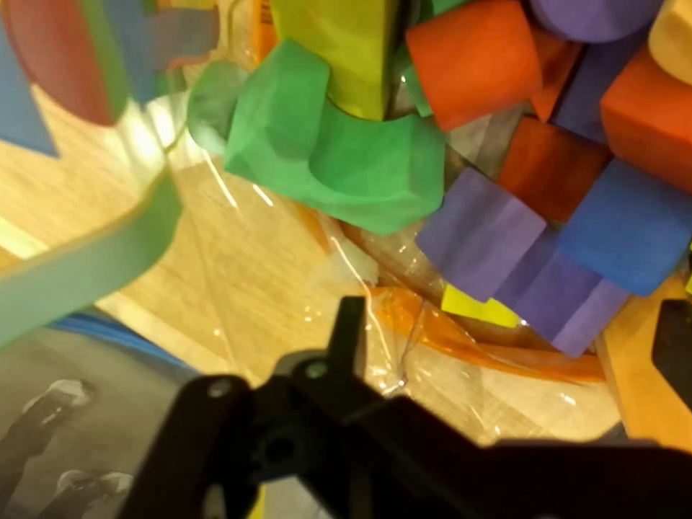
width of the blue block @ x=633, y=226 in scene ... 37 mm
camera depth of the blue block @ x=633, y=226 ... 178 mm
Distance (the purple block @ x=481, y=234, the green block @ x=334, y=166) ... 61 mm
